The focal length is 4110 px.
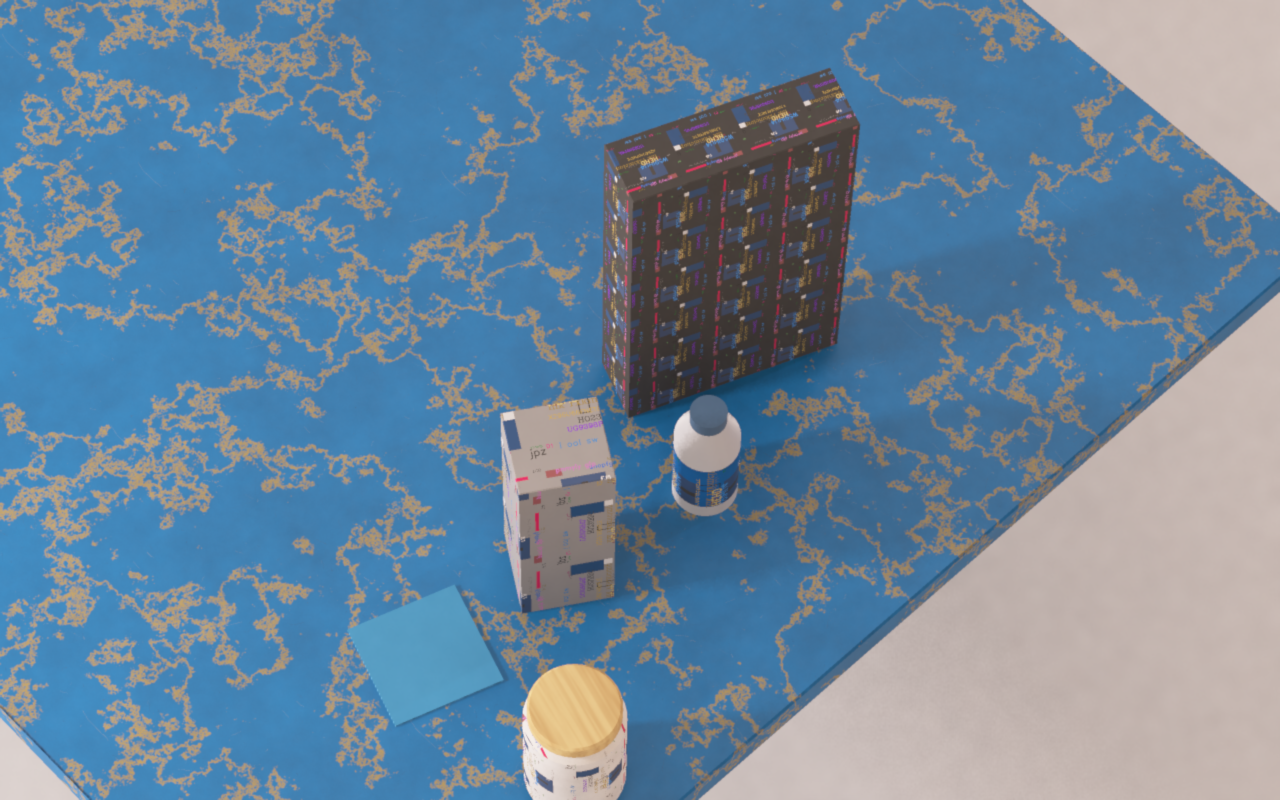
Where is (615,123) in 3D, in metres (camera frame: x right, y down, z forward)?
(-0.021, -0.236, 3.509)

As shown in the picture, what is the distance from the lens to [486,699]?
10.614 feet

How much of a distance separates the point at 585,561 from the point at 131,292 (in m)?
0.48

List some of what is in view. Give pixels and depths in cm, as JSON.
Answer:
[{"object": "jar", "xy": [574, 736], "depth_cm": 308.4}, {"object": "tile", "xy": [425, 655], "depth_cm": 325.1}]

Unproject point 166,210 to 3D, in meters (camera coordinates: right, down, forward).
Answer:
(-0.399, -0.160, 3.459)

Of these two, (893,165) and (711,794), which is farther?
(711,794)

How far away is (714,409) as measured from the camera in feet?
10.59

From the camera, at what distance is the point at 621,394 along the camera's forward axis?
11.018 feet

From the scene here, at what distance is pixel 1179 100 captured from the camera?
434.5cm

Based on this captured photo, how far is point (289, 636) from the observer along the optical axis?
326.1cm

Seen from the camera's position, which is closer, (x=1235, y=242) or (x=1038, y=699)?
(x=1235, y=242)

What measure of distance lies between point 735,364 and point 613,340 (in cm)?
11.0

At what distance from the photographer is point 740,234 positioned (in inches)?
125.44

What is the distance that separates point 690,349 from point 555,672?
1.094ft

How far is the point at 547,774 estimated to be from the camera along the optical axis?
3121 mm

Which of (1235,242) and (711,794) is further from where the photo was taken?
(711,794)

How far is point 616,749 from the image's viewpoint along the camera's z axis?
3.11 m

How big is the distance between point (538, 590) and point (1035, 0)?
1394mm
